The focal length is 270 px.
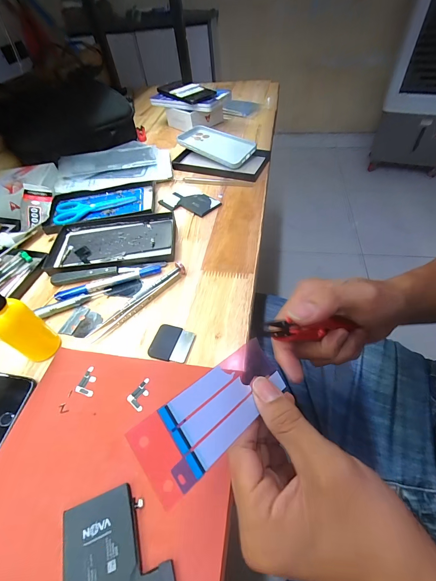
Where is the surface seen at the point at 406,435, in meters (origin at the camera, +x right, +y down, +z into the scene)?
(0.244, 0.187, 0.352)

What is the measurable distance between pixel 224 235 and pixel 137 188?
204 millimetres

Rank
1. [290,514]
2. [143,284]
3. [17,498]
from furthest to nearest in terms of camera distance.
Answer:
[143,284], [17,498], [290,514]

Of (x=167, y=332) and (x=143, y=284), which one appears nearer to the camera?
(x=167, y=332)

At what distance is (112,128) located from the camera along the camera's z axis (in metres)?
0.550

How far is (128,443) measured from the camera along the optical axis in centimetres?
23.0

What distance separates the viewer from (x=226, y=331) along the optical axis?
0.297 metres

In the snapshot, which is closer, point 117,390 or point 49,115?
point 117,390

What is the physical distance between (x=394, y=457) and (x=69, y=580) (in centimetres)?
35.7

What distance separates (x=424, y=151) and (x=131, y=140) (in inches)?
60.72

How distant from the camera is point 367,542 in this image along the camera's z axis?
129mm

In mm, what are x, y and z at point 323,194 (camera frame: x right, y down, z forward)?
(666, -609, 1684)

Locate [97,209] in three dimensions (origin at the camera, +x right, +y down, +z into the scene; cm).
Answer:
(-19.8, -13.4, 44.7)

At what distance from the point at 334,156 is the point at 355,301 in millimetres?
1806

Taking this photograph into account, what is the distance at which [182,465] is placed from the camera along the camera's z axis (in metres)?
0.146

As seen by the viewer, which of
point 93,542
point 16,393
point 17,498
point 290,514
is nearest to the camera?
point 290,514

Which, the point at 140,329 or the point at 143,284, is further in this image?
the point at 143,284

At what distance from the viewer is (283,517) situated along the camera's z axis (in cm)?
13.8

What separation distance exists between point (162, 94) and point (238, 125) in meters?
0.187

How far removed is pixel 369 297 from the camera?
19.7 cm

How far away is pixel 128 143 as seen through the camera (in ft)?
1.857

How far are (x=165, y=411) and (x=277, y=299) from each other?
15.21 inches

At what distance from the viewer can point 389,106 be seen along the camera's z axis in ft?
4.135
